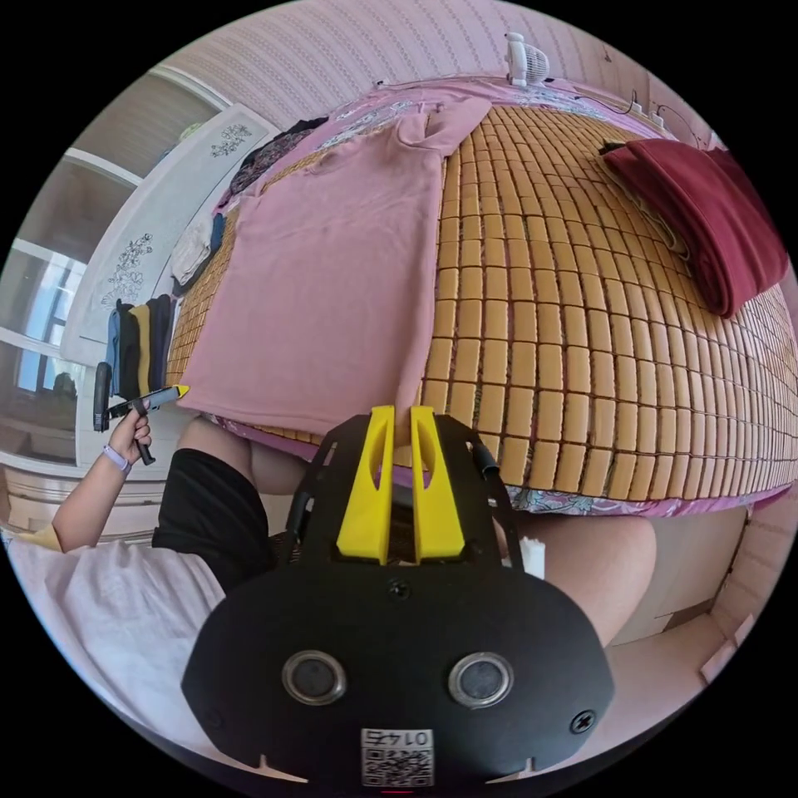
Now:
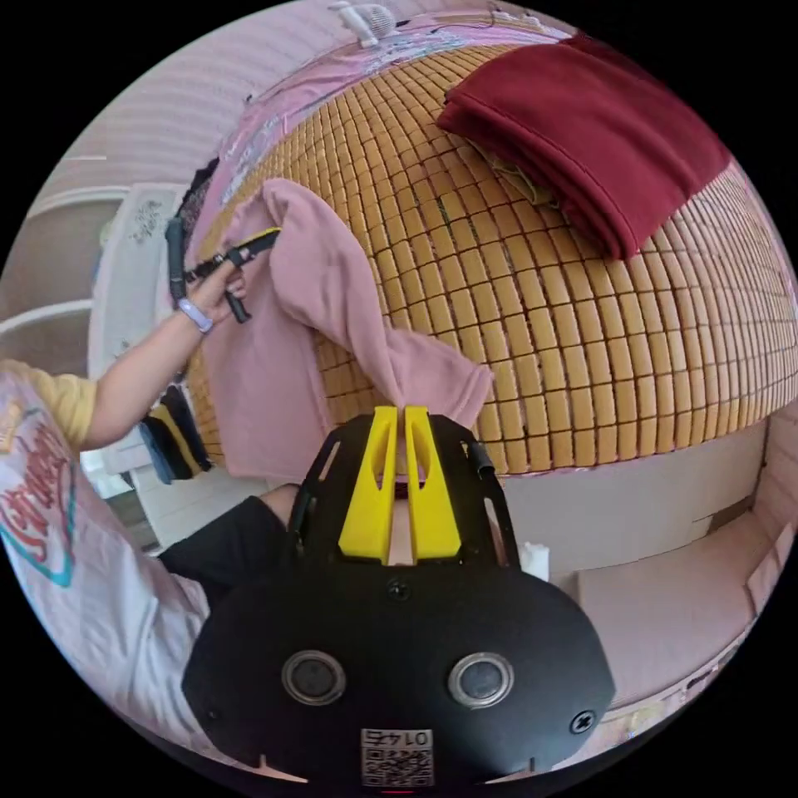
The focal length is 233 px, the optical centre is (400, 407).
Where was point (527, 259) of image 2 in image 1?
[665, 285]
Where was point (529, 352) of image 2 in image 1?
[667, 362]
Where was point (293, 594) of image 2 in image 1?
on the gripper
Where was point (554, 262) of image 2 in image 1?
[683, 297]
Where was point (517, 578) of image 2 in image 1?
on the gripper
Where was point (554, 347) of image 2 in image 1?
[683, 365]
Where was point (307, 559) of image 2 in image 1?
on the gripper
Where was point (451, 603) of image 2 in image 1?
on the gripper
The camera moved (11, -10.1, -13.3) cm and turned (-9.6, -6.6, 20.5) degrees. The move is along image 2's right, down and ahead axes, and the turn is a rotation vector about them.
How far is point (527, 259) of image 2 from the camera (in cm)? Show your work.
Same point in image 1: (665, 285)
Lens distortion: too large to triangulate
Depth by eye ≈ 20.1 cm
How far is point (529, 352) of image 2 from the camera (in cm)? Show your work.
Same point in image 1: (667, 362)
Lens distortion: too large to triangulate
Depth by eye ≈ 22.2 cm
